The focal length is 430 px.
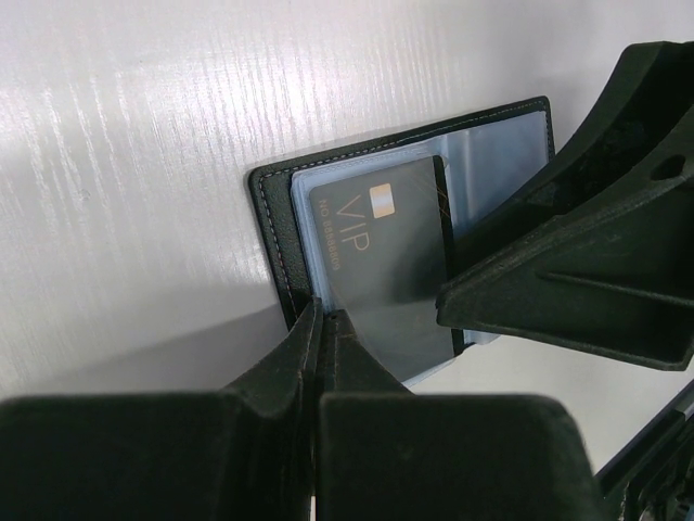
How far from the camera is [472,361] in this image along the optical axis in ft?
0.683

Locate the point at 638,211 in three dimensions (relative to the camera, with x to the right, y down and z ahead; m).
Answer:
(0.089, -0.017, 0.130)

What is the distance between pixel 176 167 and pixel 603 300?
5.65 inches

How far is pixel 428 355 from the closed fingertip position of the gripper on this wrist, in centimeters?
5.1

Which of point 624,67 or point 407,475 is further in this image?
point 624,67

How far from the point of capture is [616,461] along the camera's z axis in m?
0.330

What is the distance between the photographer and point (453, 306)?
0.146 meters

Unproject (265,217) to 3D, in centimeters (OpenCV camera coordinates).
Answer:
(-2.6, -1.5, 13.1)

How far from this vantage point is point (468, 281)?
5.65 inches

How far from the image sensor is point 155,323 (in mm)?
126

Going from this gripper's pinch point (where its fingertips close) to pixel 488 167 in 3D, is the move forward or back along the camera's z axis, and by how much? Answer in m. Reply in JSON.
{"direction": "forward", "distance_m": 0.031}

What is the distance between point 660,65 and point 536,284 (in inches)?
3.55

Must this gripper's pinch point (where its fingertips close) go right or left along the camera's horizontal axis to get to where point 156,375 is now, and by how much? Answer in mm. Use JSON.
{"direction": "left", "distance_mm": 52}

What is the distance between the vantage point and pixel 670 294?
13.2 centimetres

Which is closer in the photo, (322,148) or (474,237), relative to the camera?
(322,148)

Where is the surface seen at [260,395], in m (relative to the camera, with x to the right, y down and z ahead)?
(-0.016, 0.023, 0.075)

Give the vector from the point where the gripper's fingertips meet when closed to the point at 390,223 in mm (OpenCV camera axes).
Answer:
(21, -34, 5)

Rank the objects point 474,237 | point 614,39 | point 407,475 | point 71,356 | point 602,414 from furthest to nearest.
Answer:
point 602,414
point 614,39
point 474,237
point 71,356
point 407,475

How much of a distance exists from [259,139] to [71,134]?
0.051 metres

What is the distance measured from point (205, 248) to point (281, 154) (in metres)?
0.039

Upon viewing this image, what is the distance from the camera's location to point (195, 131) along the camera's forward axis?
0.124 metres

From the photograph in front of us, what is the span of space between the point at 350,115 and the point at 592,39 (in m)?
0.163

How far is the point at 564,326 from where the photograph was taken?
14.7 cm

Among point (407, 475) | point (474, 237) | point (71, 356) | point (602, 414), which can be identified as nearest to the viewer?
point (407, 475)

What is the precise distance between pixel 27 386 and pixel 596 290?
172mm

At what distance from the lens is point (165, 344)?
128 mm
